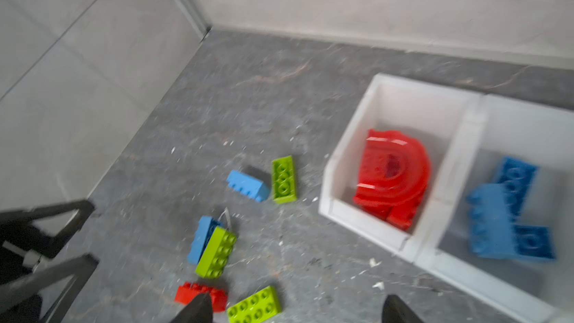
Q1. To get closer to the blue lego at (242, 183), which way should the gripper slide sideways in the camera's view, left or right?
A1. Left

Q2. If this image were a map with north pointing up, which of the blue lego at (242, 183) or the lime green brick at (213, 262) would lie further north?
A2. The blue lego

